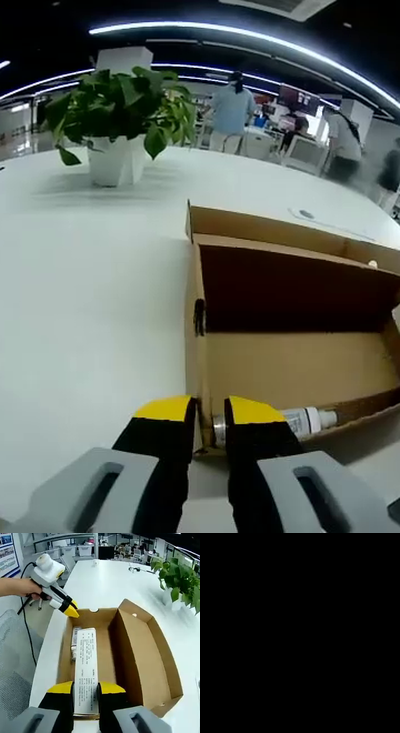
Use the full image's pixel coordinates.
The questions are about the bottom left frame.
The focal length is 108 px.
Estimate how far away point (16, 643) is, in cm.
27.9
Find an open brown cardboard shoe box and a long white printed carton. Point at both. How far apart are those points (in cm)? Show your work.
Open brown cardboard shoe box: pixel (126, 652), depth ≈ 25.0 cm
Long white printed carton: pixel (86, 670), depth ≈ 12.2 cm
Offset across the image ≈ 10.0 cm
Depth offset = 25.0 − 12.2 = 12.8 cm
Distance = √(offset across the image² + depth offset²) = √(10.0² + 12.8²) = 16.2 cm
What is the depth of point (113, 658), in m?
0.305
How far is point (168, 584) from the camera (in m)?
0.381
